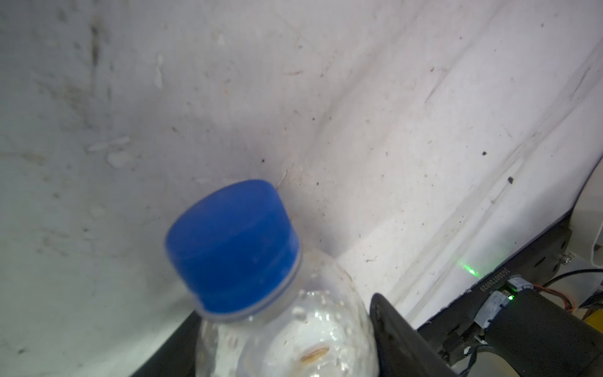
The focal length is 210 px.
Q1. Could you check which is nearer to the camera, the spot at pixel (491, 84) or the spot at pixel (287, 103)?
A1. spot at pixel (287, 103)

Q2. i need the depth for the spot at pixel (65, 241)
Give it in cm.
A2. 6.8

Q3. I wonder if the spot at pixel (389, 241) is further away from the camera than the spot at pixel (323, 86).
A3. Yep.

